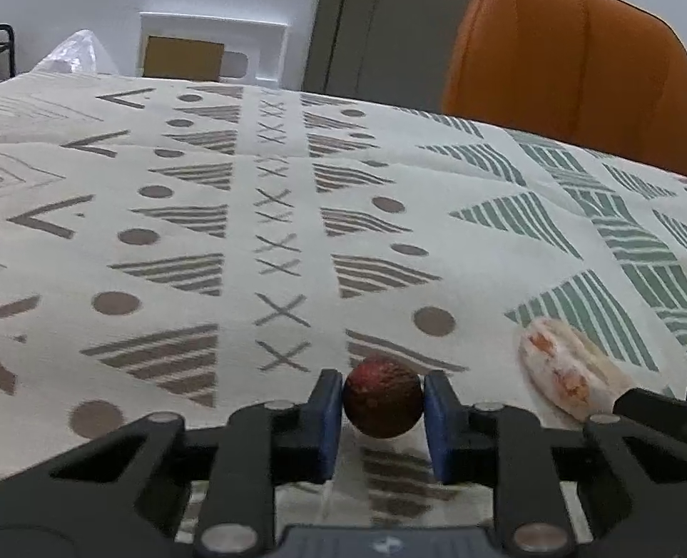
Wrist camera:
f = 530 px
The camera depth at the surface at x=46, y=240 is 21 cm.
The surface at x=395, y=222 lies at roughly 28 cm from the camera.
From the camera's viewpoint, the farther of the surface at x=364, y=140 and the surface at x=337, y=84 is the surface at x=337, y=84.
A string stretched from the surface at x=395, y=222 to the surface at x=46, y=240 would measure 17 cm.
